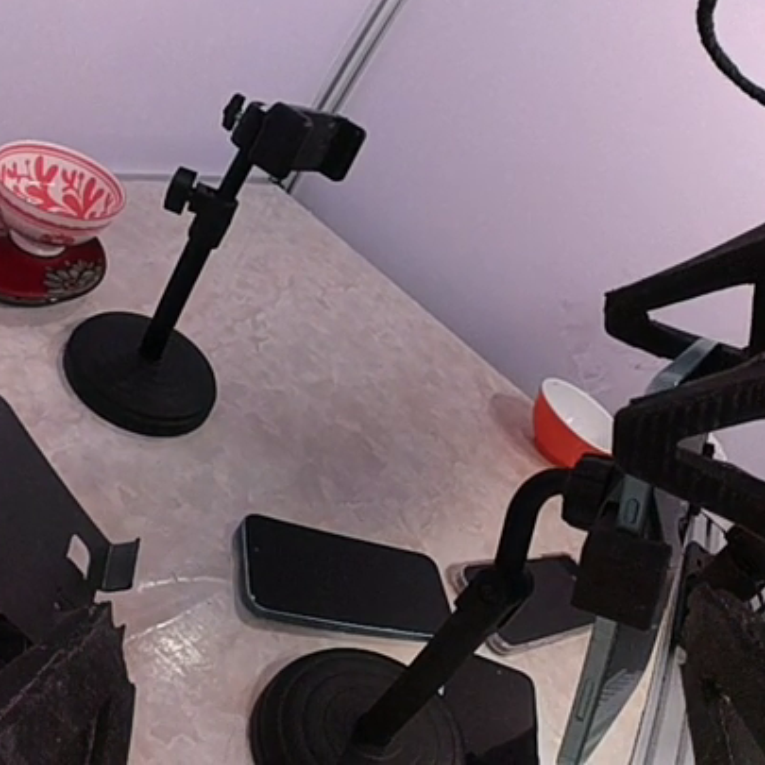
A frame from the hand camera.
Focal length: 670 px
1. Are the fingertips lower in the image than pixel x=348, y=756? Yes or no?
no
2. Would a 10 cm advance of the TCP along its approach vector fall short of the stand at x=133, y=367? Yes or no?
yes
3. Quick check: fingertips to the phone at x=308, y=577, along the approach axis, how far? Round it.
around 8 in
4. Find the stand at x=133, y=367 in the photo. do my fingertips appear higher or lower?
lower
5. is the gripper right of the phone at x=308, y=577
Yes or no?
yes
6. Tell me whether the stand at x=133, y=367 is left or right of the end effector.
left
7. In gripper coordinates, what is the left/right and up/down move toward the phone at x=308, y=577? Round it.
2 in to the left, 9 in down
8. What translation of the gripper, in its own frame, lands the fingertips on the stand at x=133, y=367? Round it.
7 in to the left, 5 in down, 12 in forward
